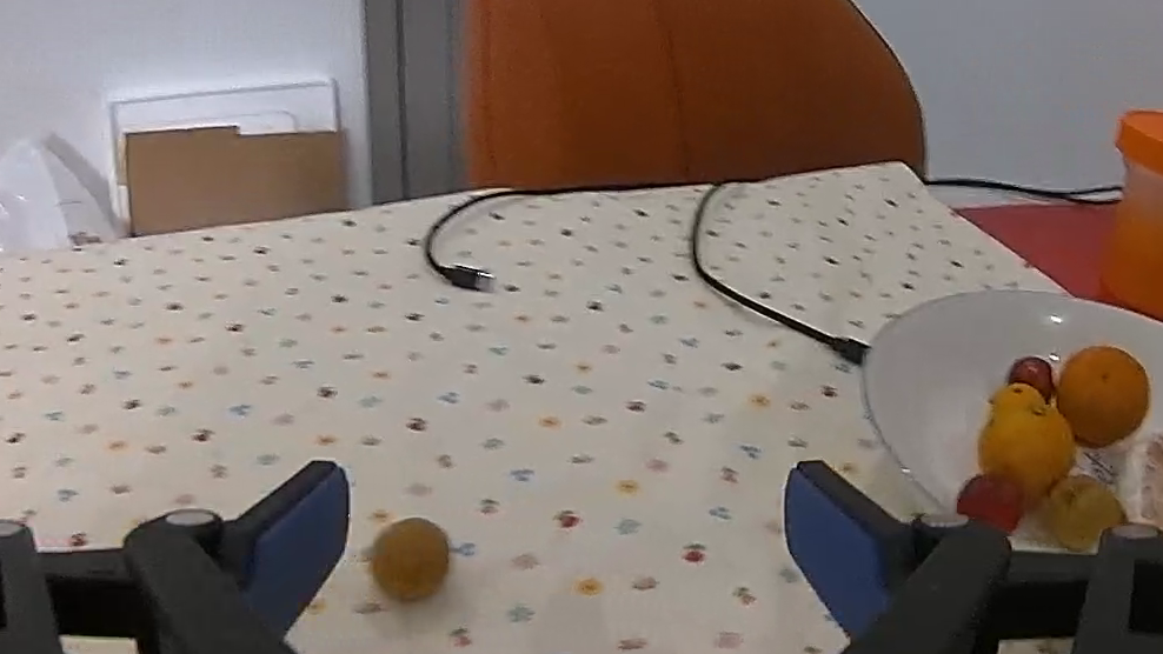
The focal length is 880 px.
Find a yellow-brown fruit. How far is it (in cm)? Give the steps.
Position in the image: (411, 556)
Endpoints: (367, 561), (451, 561)
Size in pixels = 451 - 367 = 84 px
Actual size ≈ 2.6 cm
Distance = focal length · actual size / size in pixels = 880 · 2.6 / 84 = 27.2 cm
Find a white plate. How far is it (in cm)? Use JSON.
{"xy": [935, 378], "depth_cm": 34.1}
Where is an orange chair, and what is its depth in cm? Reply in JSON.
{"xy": [688, 60], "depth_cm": 75.1}
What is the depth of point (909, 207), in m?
0.56
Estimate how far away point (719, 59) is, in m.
0.76
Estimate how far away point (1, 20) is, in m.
1.42
